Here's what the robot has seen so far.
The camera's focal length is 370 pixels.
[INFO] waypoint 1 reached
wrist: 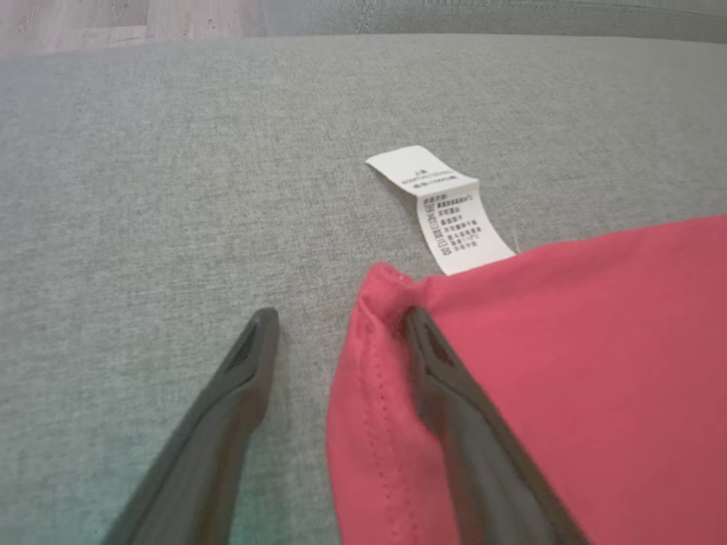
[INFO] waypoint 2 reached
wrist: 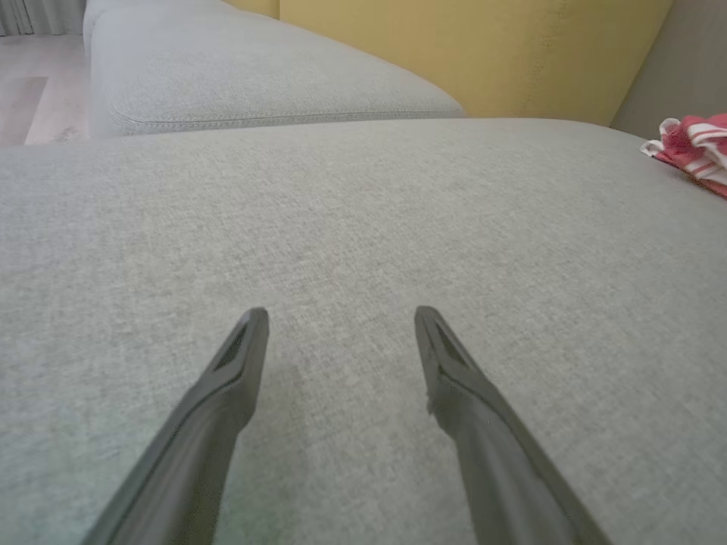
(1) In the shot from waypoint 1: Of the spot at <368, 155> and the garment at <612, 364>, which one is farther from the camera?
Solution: The spot at <368, 155> is the more distant one.
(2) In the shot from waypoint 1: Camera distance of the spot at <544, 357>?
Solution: The depth is 10.6 cm.
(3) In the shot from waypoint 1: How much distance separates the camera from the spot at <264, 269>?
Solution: About 11.1 cm from the camera.
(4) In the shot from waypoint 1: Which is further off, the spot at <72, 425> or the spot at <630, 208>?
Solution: The spot at <630, 208> is more distant.
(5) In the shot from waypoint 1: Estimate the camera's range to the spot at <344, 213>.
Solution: About 12.7 cm.
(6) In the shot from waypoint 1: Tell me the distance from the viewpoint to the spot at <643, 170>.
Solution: The depth is 16.1 cm.
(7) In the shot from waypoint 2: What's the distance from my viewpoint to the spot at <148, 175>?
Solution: It's roughly 18.9 cm from the lens.
